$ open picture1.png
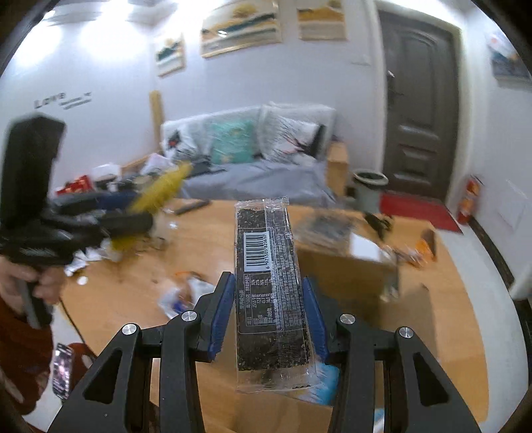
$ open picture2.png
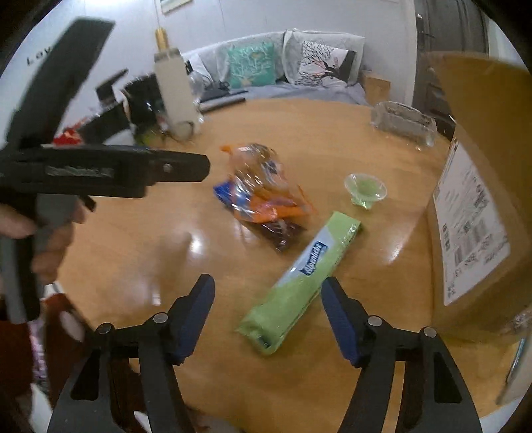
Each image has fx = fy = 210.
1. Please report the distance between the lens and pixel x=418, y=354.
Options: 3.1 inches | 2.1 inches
2.1 inches
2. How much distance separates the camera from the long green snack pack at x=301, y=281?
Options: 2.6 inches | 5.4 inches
5.4 inches
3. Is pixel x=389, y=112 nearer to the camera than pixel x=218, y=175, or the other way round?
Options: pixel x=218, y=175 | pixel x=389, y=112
pixel x=218, y=175
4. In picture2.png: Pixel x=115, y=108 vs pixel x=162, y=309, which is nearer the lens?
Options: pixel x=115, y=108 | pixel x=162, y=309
pixel x=162, y=309
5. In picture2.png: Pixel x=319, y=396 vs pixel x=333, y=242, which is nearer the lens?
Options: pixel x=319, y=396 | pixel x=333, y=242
pixel x=319, y=396
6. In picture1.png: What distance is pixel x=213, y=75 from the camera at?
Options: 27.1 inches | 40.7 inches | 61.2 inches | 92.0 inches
61.2 inches
